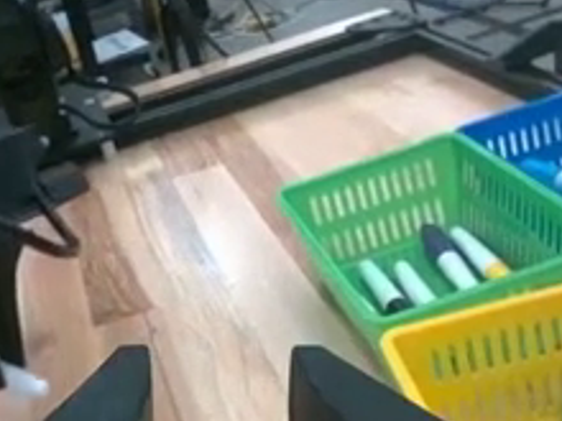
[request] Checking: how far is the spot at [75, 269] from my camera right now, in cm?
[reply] It's about 56.6 cm away.
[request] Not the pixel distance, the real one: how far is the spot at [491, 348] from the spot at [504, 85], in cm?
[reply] Estimated: 38.5 cm.
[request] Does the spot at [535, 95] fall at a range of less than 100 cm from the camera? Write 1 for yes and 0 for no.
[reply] 1
